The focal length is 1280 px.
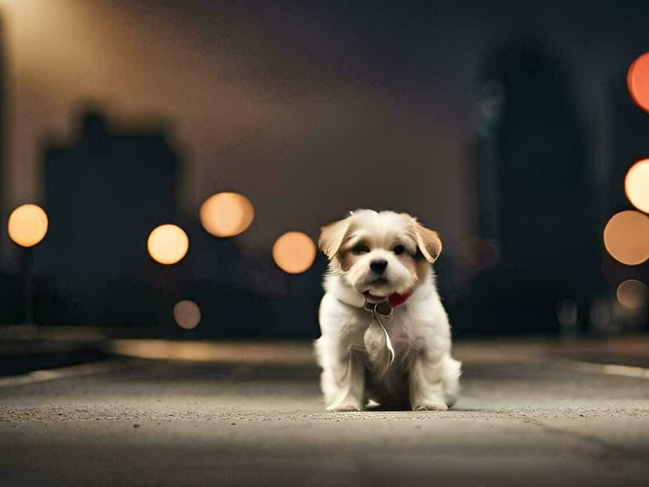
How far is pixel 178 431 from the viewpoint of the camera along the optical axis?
342 inches

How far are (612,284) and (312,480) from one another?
67082 millimetres

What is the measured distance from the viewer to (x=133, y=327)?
79.1 metres

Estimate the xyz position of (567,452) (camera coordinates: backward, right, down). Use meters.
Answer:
(-7.36, 1.39, 1.19)

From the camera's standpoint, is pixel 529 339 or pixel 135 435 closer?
pixel 135 435

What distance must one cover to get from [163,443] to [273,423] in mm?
1444

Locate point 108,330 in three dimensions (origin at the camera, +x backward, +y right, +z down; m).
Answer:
(-66.95, -11.30, 4.56)

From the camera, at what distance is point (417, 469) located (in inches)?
262

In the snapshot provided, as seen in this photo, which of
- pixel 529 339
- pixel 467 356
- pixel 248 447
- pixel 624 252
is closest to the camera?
pixel 248 447

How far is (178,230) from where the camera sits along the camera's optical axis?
204 ft

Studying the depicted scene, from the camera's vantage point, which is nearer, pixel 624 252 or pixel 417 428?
pixel 417 428

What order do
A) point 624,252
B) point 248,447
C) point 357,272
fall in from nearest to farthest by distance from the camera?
point 248,447 → point 357,272 → point 624,252

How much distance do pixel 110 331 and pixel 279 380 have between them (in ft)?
154

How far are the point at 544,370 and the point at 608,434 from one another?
15033mm

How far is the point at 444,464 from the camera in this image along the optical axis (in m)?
6.85

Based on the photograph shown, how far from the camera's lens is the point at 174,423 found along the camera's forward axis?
929cm

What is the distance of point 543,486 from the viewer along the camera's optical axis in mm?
6129

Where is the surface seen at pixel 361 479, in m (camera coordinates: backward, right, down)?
(-6.35, 0.18, 1.17)

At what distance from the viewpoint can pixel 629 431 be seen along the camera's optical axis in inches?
334

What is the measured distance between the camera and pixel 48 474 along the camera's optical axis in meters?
6.55

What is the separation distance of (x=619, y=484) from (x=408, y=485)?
3.33 ft

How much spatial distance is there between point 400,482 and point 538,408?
5362mm

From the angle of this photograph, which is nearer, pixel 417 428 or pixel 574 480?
pixel 574 480
